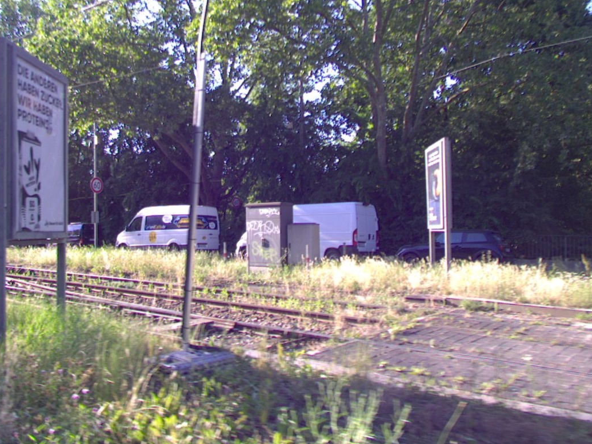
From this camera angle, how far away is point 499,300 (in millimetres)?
10734

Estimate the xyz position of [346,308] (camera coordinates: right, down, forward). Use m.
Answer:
(0.96, 1.64, 11.33)

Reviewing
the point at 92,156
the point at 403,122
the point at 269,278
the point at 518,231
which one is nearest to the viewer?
the point at 269,278

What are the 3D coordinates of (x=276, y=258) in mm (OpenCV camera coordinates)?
(-561, 958, 15496)

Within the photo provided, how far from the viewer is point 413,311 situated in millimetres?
10525

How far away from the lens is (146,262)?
18330 mm

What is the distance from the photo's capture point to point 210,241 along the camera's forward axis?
26.4 meters

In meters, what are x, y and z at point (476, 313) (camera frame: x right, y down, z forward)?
(3.10, 1.53, 10.26)

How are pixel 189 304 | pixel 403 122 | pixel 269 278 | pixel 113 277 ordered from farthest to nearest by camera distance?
pixel 403 122 → pixel 113 277 → pixel 269 278 → pixel 189 304

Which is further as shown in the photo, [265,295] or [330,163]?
[330,163]

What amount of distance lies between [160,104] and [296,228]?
12.4 meters

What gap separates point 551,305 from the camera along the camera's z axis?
10.3 m

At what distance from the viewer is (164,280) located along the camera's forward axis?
617 inches

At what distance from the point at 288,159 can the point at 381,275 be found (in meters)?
18.0

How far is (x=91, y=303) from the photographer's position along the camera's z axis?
11374mm

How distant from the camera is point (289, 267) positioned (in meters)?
15.4

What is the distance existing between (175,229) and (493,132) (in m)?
14.9

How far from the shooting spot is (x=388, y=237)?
27574 mm

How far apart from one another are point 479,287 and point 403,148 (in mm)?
16304

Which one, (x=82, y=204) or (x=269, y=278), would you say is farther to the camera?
(x=82, y=204)

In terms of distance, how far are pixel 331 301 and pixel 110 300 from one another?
4.72 metres

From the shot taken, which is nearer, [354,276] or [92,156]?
[354,276]

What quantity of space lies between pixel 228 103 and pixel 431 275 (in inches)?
702
